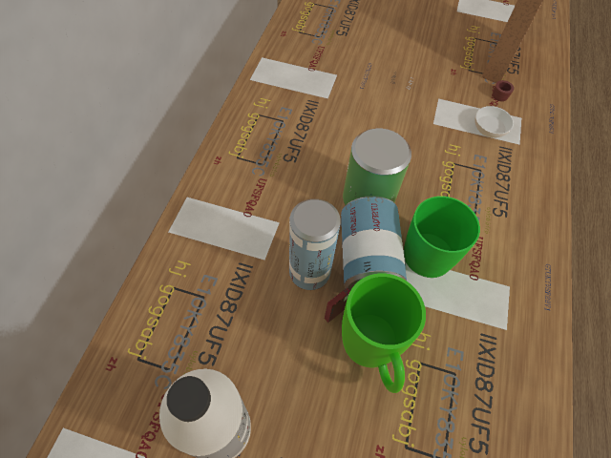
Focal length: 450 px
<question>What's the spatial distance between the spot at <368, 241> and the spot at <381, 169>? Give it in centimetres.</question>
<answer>8.8 cm</answer>
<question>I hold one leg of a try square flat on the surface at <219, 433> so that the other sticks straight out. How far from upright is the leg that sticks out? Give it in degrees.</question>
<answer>61°</answer>
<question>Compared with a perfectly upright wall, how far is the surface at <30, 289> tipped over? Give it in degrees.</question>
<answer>0°</answer>
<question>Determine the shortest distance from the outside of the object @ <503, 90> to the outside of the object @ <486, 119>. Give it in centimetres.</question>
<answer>3.8 cm</answer>
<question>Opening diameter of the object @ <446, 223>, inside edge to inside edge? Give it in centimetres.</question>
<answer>7.4 cm</answer>
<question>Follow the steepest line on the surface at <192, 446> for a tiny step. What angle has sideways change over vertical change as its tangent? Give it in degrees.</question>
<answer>29°</answer>
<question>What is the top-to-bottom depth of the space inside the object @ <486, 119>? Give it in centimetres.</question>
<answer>1.5 cm</answer>
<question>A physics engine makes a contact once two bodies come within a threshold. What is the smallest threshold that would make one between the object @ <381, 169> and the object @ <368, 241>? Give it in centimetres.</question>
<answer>0.6 cm</answer>
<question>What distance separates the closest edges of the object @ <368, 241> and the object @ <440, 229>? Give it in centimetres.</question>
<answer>0.8 cm</answer>
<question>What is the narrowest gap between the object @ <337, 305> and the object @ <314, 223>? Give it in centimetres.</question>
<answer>3.2 cm</answer>
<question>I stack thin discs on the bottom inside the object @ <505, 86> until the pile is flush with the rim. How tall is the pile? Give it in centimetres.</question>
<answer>1.5 cm</answer>
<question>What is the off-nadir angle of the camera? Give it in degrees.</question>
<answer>31°</answer>
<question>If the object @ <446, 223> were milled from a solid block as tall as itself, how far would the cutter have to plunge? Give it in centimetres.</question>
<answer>7.9 cm</answer>
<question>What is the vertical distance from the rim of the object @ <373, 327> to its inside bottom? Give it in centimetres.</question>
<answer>9.8 cm</answer>
